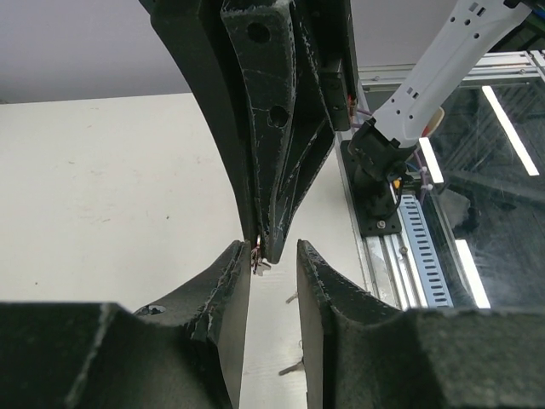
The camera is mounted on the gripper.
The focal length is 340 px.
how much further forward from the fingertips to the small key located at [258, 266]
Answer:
~8 millimeters
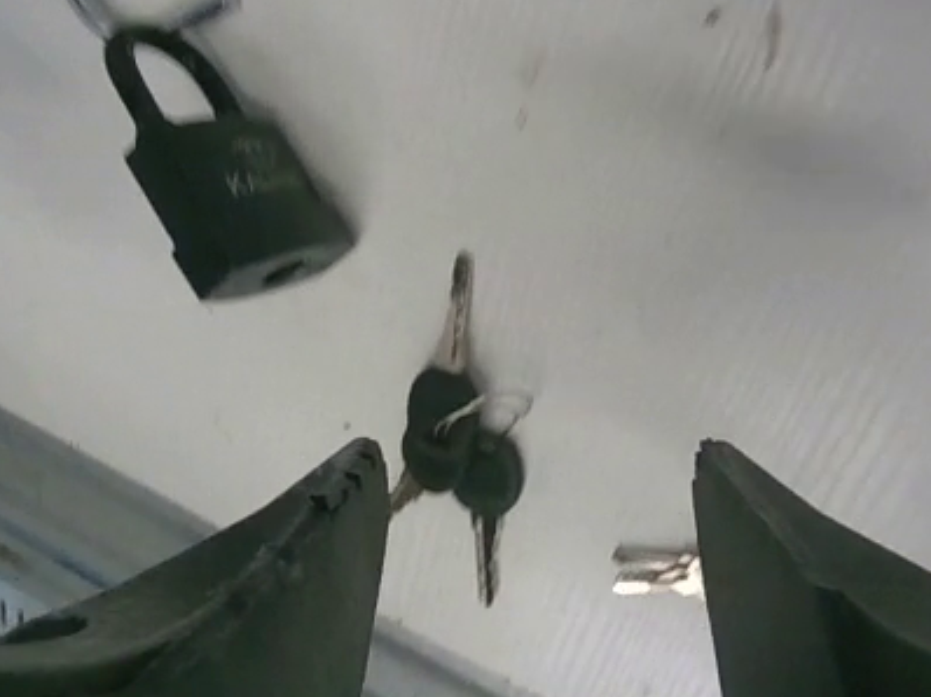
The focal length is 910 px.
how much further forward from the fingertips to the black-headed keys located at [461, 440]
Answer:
~80 millimeters
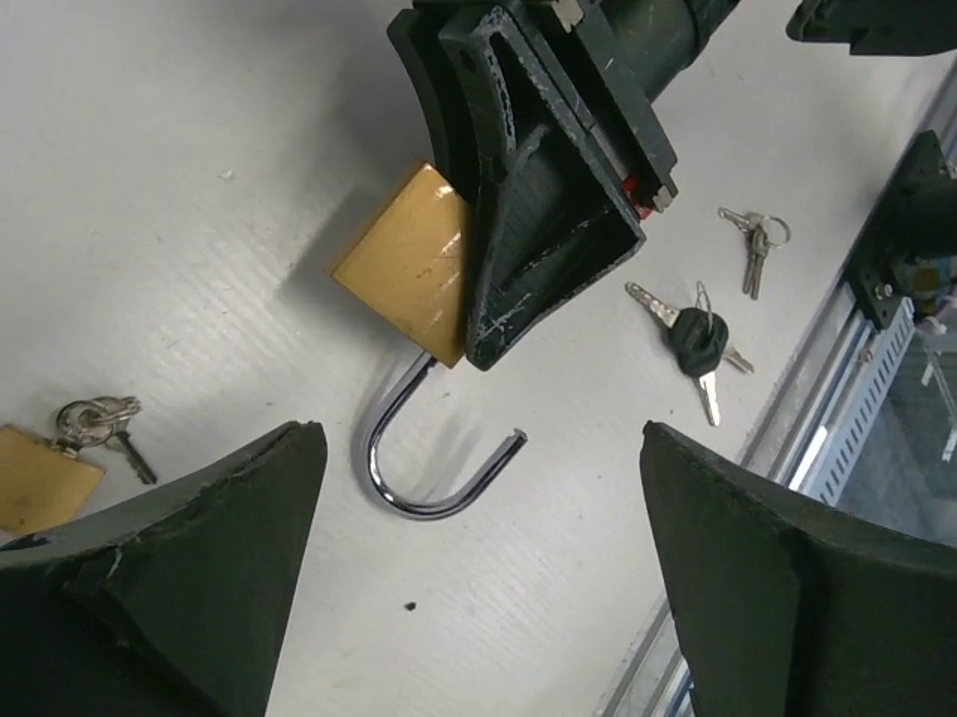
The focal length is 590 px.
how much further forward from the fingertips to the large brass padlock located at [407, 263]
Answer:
~75 millimeters
